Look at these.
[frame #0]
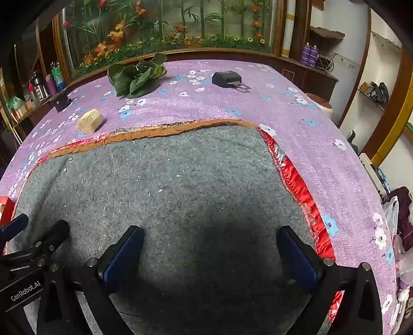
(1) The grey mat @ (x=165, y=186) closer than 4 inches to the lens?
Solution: no
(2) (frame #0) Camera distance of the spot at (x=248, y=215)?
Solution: ~4.8 inches
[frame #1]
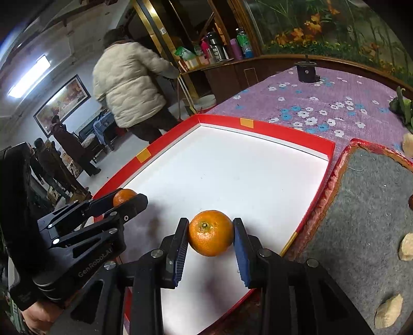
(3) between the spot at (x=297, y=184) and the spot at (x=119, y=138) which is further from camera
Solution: the spot at (x=119, y=138)
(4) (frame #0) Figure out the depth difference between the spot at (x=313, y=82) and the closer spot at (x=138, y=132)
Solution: ~29.3 inches
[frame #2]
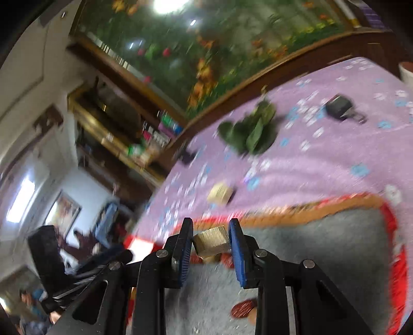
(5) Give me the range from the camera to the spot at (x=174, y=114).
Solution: ~59.0 inches
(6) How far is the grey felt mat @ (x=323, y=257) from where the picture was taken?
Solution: ~4.4 inches
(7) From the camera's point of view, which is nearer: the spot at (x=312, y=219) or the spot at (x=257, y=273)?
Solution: the spot at (x=257, y=273)
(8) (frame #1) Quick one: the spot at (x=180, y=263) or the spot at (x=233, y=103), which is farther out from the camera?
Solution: the spot at (x=233, y=103)
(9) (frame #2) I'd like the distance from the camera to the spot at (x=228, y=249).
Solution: ~4.3 inches
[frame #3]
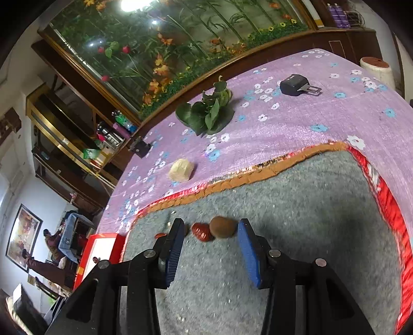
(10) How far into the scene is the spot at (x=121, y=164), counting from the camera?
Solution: ~66.1 inches
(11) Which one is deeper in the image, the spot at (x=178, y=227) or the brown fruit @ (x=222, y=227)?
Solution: the brown fruit @ (x=222, y=227)
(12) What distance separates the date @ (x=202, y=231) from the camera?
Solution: ~6.8 inches
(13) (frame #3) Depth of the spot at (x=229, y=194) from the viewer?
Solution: ~7.7 inches
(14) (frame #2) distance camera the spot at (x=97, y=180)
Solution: ~167.7 inches
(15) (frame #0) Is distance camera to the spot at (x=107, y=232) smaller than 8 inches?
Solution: yes
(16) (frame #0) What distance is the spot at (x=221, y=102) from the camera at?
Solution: ~9.4 inches
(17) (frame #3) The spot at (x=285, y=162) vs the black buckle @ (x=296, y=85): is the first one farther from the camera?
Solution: no
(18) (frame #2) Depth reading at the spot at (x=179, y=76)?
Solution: ~47.0 inches
